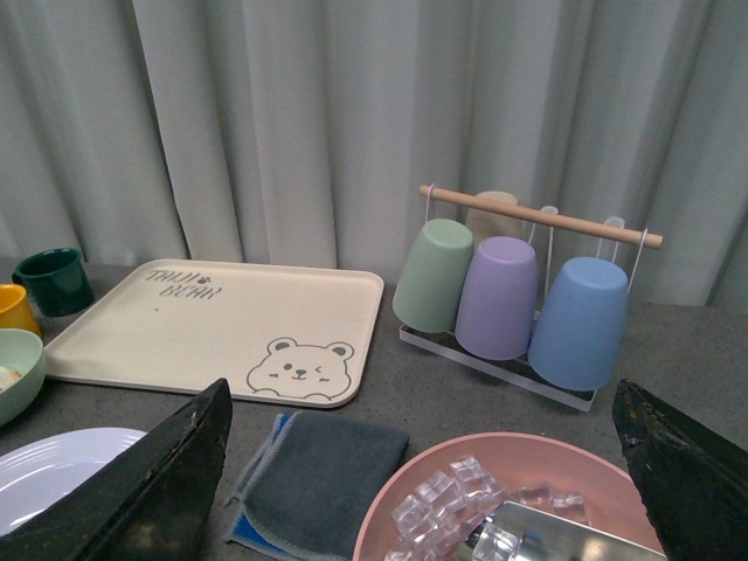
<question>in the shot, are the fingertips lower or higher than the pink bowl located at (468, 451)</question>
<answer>The fingertips are higher in the shot.</answer>
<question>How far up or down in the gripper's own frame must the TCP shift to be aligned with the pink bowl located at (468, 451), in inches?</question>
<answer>It's 7.5 in down in the gripper's frame.</answer>
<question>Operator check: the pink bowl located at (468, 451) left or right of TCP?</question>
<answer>My answer: right.</answer>
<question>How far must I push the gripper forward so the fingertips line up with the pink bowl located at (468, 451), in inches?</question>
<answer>About 5.7 in, forward only.</answer>
